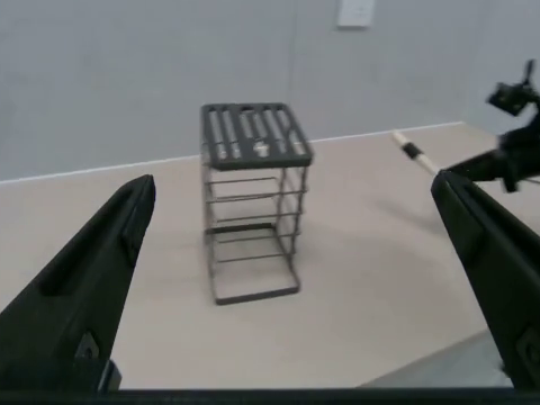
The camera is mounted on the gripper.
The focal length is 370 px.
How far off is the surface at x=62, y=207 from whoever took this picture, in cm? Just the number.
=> 64.8
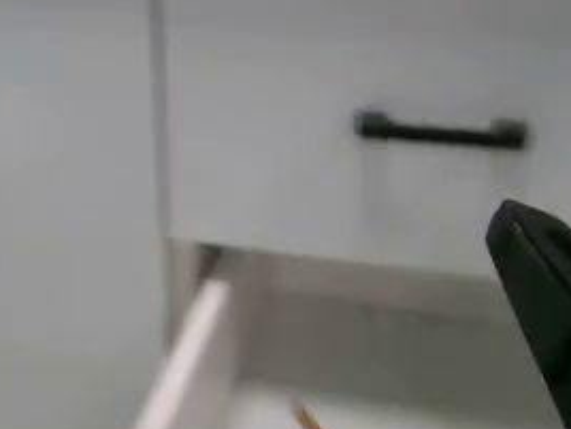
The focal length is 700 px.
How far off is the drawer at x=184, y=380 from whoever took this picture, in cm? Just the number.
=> 46.1
